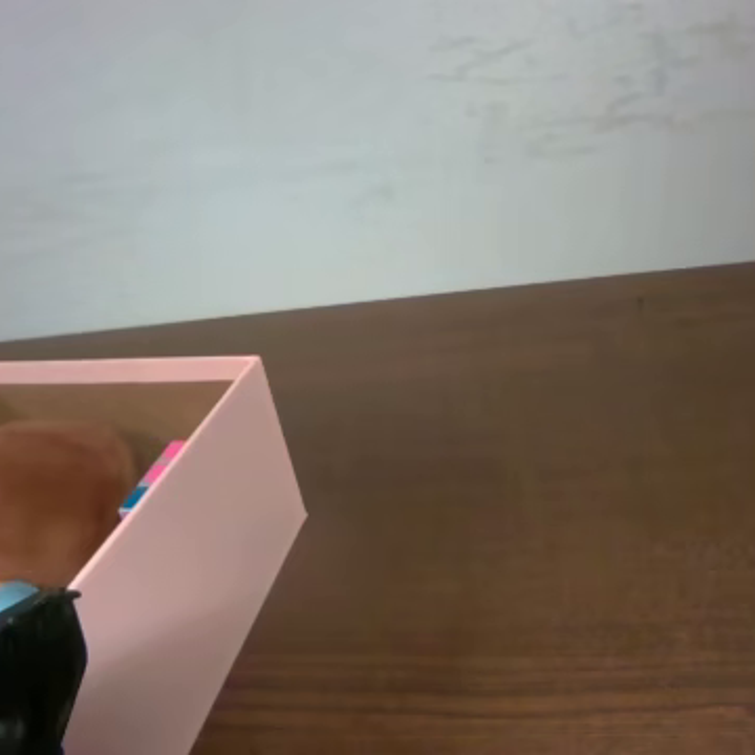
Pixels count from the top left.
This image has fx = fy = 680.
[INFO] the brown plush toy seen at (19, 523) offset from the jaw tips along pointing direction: 18.3 centimetres.
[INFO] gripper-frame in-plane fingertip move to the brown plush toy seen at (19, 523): Left by 18.2 centimetres, down by 12.1 centimetres.
